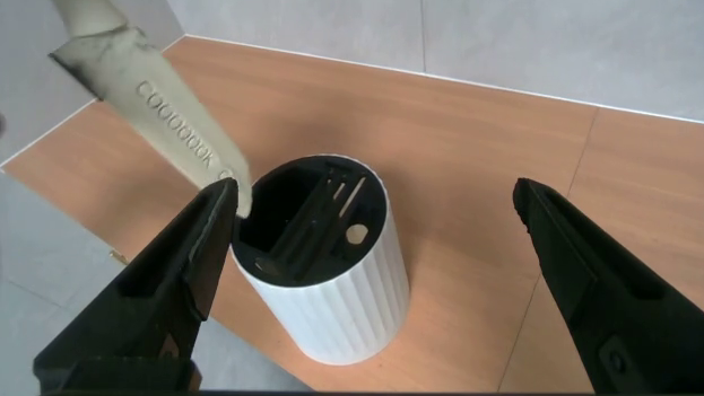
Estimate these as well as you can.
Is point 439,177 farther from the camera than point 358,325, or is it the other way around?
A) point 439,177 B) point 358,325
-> A)
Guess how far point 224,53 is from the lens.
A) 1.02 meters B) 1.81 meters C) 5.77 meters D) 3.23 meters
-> A)
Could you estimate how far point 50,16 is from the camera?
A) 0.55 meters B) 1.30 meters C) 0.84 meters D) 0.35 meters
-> C)
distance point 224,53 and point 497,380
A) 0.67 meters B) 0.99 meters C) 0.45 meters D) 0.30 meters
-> B)
